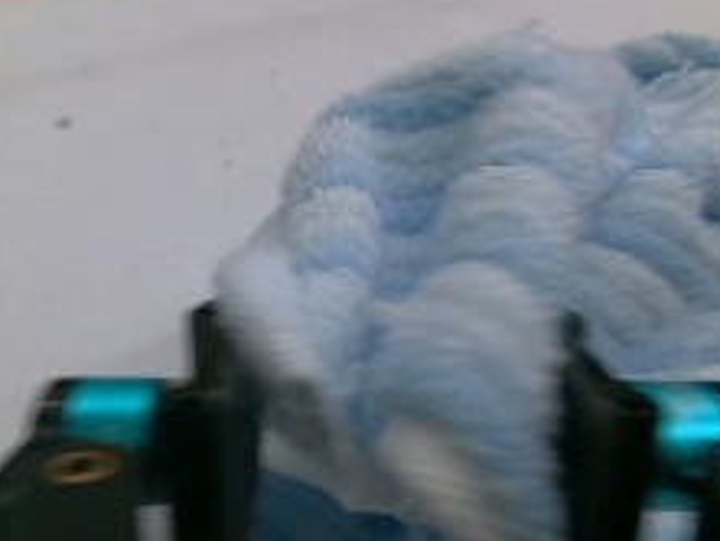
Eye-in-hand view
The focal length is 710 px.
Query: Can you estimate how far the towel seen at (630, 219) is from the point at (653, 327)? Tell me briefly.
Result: Around 0.017 m, point to point.
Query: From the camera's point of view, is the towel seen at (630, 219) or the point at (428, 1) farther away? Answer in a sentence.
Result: The point at (428, 1) is deeper.
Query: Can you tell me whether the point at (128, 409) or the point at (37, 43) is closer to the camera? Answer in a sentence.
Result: The point at (128, 409) is closer.
